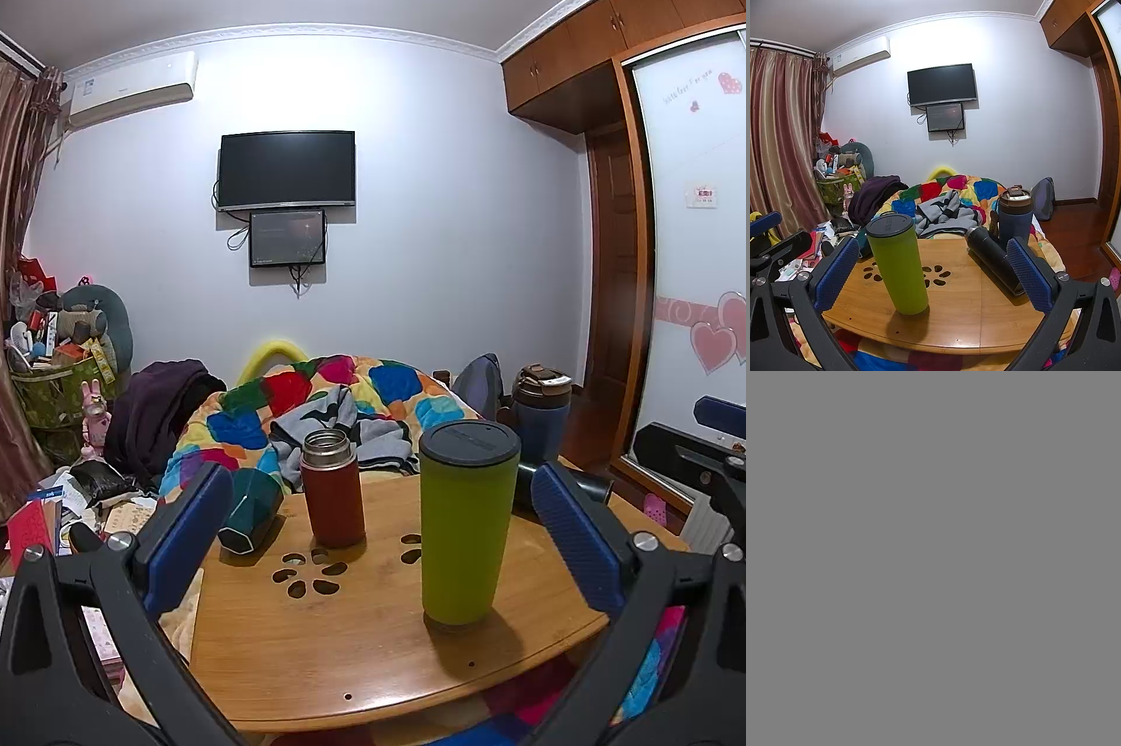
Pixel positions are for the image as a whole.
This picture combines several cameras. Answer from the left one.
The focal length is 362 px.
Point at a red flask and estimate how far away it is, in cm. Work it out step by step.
Position in the image: (331, 488)
Edges: (304, 493), (361, 484)
Apparent size = √((361 - 304)² + (493 - 484)²) = 58 px
Actual size ≈ 5.9 cm
Depth = focal length · actual size / apparent size = 362 · 5.9 / 58 = 36.8 cm
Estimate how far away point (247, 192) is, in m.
1.67
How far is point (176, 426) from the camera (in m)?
0.88
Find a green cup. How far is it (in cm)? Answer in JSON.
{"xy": [468, 523], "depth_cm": 20.5}
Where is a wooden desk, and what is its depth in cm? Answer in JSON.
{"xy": [360, 658], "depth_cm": 21.9}
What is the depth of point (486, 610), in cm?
23.7
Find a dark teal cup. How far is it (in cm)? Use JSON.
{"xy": [251, 514], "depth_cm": 34.9}
